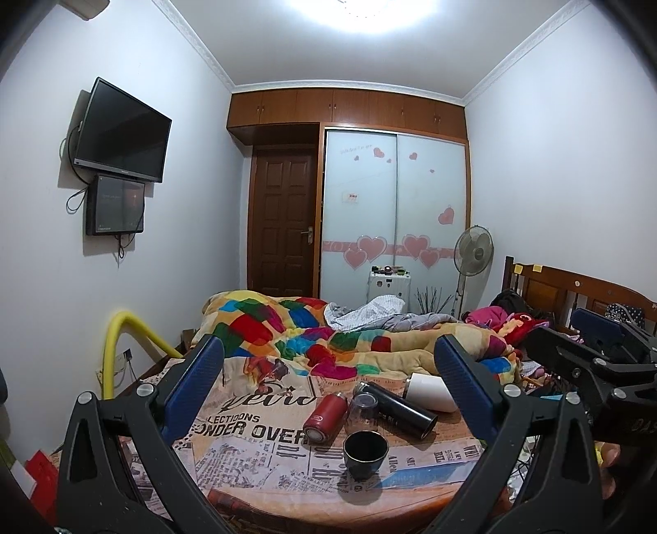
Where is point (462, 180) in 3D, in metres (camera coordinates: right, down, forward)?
(1.387, -0.874, 2.272)

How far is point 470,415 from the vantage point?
0.07 metres

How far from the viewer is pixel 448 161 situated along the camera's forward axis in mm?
2252

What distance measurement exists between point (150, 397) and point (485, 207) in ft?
8.36

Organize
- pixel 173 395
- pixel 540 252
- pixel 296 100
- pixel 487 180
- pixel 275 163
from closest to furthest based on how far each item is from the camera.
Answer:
pixel 173 395
pixel 540 252
pixel 487 180
pixel 296 100
pixel 275 163

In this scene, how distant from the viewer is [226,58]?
1586 mm

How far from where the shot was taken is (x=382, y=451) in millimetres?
328

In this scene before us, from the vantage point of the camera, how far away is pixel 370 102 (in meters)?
2.19

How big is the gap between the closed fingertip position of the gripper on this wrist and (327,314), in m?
1.21

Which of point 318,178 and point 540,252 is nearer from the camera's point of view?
point 540,252

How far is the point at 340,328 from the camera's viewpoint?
1.18 meters

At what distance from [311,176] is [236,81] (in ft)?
4.85

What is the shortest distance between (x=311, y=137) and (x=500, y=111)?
2.03m

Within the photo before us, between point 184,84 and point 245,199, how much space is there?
175.3 centimetres

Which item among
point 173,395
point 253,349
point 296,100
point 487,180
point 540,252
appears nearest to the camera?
point 173,395

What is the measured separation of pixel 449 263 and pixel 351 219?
3.610ft

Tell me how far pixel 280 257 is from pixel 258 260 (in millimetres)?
296

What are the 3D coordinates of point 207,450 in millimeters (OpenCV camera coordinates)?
(-259, 396, 384)

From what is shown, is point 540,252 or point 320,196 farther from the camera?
point 320,196

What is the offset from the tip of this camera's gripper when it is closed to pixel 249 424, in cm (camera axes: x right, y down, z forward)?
(-17.6, 32.0, 33.0)

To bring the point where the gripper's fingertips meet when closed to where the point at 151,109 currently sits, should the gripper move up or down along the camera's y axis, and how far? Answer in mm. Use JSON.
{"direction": "up", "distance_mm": 966}

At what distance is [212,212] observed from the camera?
7.412 ft

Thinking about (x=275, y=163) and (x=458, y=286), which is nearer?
(x=458, y=286)

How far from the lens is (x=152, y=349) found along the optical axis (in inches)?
51.52

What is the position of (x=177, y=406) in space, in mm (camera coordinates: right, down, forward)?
(-55, 51, 68)

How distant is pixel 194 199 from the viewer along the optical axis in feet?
6.18

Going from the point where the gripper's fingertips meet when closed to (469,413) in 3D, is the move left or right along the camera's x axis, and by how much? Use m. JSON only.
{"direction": "right", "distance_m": 0.054}
